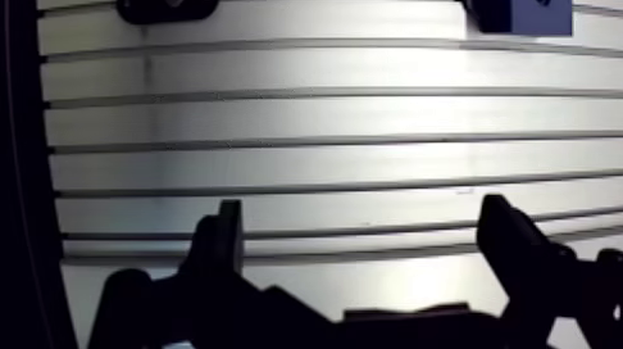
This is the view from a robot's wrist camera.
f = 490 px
The surface at column 253, row 71 lies at roughly 48.3 centimeters from the camera.
The camera sees the surface at column 214, row 189 at a depth of 50.8 centimeters.
The range from the camera to the surface at column 524, row 80 is 50.9 centimeters.
